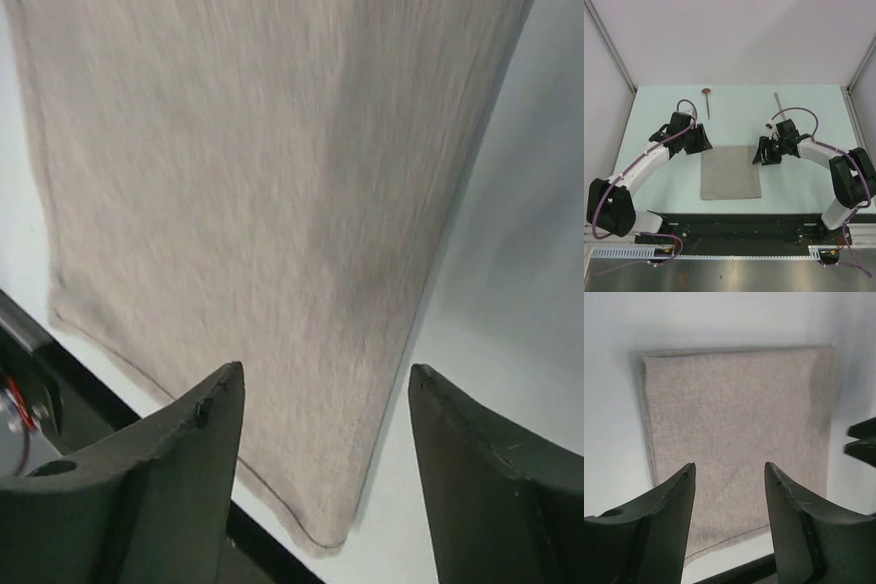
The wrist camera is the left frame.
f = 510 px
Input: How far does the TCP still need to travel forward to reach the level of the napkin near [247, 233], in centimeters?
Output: The napkin near [247, 233]: 7.9 centimeters.
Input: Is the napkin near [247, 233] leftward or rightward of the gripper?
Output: Left!
